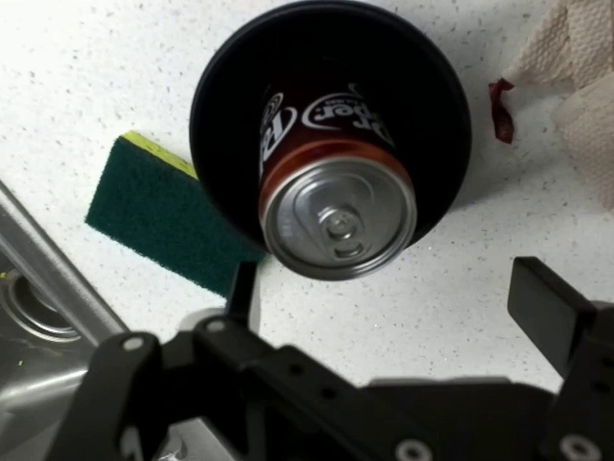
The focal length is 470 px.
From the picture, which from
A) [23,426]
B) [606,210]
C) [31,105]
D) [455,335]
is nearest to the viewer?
[606,210]

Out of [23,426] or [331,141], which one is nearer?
[331,141]

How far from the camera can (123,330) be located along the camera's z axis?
14.14 inches

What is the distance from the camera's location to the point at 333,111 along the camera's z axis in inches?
6.43

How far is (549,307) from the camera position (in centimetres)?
13.7

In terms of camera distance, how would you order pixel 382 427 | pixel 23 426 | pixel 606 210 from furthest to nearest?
1. pixel 23 426
2. pixel 606 210
3. pixel 382 427

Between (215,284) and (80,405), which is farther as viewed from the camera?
(215,284)

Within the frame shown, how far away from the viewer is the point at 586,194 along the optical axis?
0.844 feet

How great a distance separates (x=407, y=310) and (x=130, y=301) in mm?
201

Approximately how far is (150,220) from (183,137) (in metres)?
0.054

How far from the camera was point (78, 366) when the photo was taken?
529mm

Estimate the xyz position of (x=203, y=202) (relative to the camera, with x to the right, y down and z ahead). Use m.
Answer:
(-0.060, -0.016, 0.271)

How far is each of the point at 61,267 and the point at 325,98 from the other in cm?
25.0

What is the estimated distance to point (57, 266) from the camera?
32.7cm

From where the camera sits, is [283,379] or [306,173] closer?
[283,379]

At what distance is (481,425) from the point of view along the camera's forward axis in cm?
8.6

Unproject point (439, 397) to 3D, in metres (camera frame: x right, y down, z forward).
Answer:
(0.026, 0.033, 0.093)

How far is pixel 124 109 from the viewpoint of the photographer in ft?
0.880

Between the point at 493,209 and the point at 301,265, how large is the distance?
5.91 inches

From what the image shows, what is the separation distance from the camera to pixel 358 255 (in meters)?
0.162

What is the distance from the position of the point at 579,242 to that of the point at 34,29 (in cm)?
32.6

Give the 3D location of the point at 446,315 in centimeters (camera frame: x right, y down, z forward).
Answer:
(9.2, 5.6, 31.3)

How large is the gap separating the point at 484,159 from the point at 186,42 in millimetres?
170
